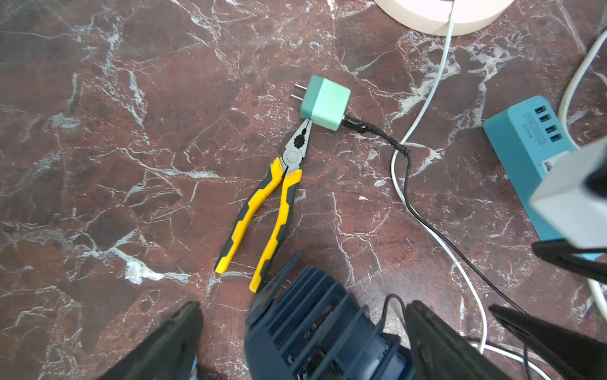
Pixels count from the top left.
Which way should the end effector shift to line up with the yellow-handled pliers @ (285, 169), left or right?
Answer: Left, no doubt.
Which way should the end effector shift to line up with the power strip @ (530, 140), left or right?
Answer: Right, no doubt.
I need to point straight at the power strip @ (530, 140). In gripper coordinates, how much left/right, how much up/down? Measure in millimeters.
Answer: It's 238 mm to the right and 30 mm up in the gripper's frame.
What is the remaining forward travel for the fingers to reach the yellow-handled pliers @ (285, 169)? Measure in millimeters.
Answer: That'd be 148 mm.
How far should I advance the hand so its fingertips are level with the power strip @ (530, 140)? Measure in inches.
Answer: Close to 6.2 in.
